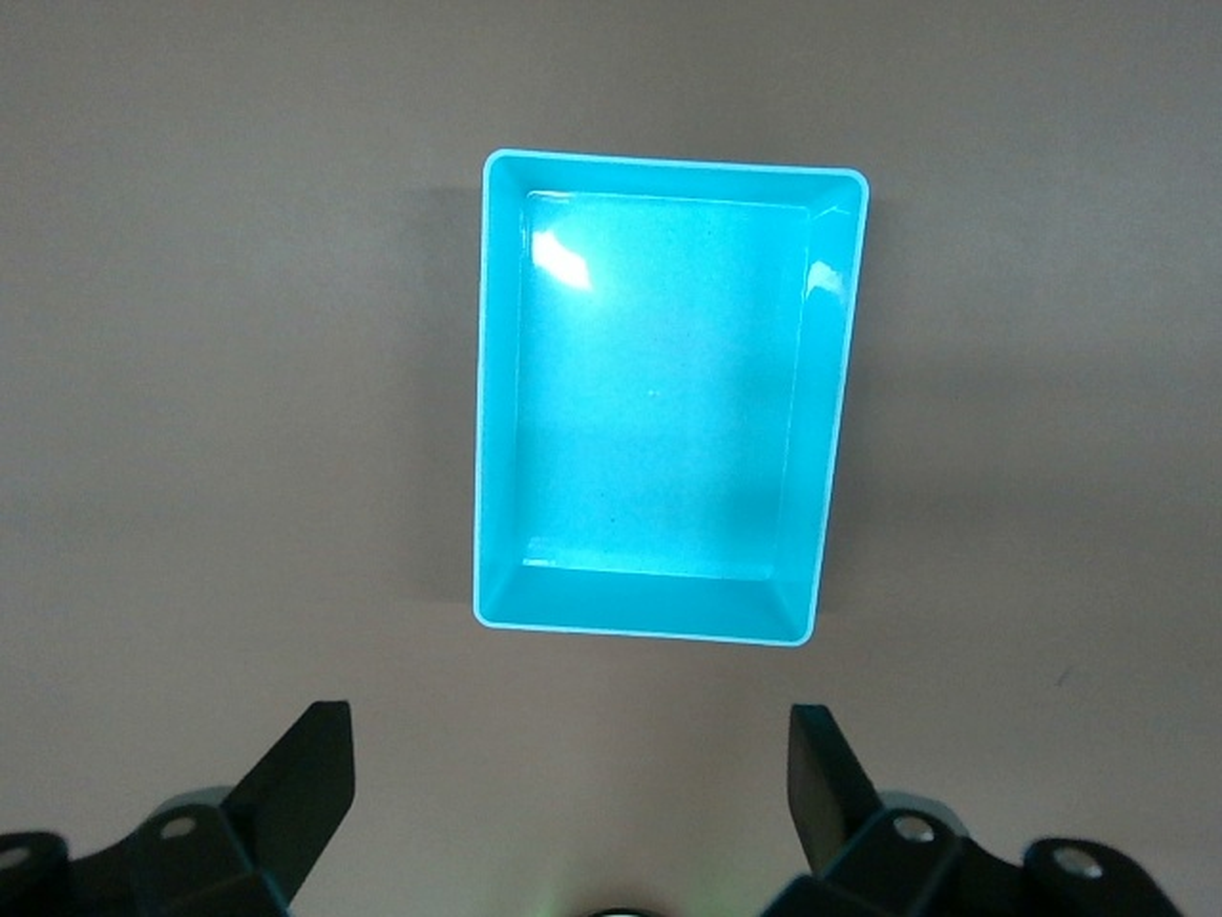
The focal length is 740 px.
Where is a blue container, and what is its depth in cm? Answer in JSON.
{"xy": [669, 300], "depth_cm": 57.6}
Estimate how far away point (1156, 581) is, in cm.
61.7
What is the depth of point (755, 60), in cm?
54.0
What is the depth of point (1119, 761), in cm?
65.2
